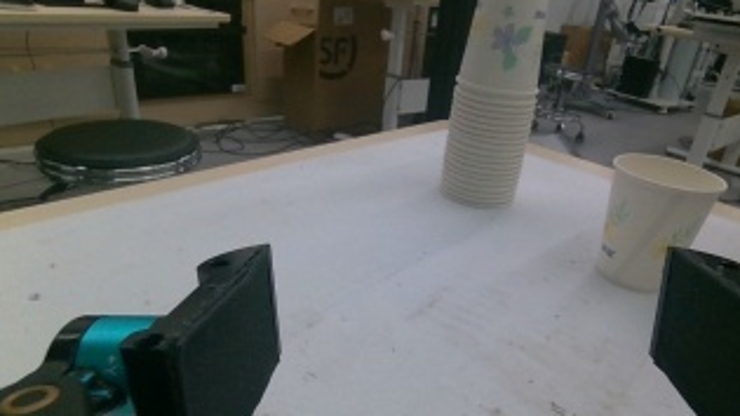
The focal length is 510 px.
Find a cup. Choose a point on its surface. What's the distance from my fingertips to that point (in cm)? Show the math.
Where the fingertips would meet: at (464, 303), depth ≈ 11.4 cm
Cup: at (658, 222), depth ≈ 33.1 cm
Forward = object depth - fingertip depth = 33.1 - 11.4 = 21.7 cm
Right of the fingertips ≈ 14.5 cm
Down from the fingertips ≈ -3.9 cm
Total distance = √(forward² + right² + down²) = √(21.7² + 14.5² + (-3.9)²) = 26.4 cm
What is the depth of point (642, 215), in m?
0.334
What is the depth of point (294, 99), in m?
2.588
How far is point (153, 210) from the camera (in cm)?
38.1
